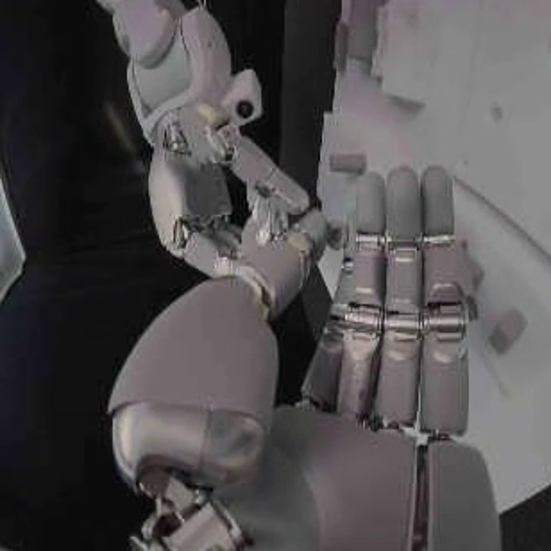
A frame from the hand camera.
**Question:** I need to know which of pixel (340, 124) and pixel (439, 61) is farther from the camera.
**Answer:** Pixel (340, 124)

**Question:** Estimate the depth separation of pixel (356, 163) relative to pixel (489, 133).
**Answer:** 12.5 centimeters

**Question:** Estimate the distance between the camera and pixel (365, 52).
**Answer:** 17.7 centimeters

